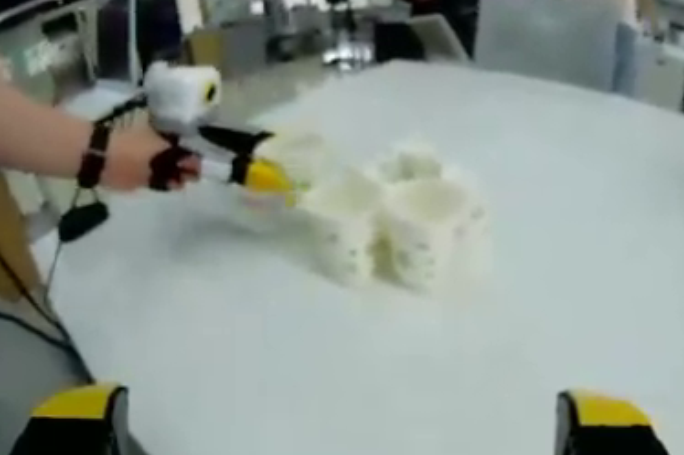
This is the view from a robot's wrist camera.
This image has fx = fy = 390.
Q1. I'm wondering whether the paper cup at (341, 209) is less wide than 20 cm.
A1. Yes.

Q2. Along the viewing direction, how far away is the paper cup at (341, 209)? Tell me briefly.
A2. Roughly 34.8 cm.

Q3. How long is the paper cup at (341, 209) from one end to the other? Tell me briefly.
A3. 10.2 cm, roughly.

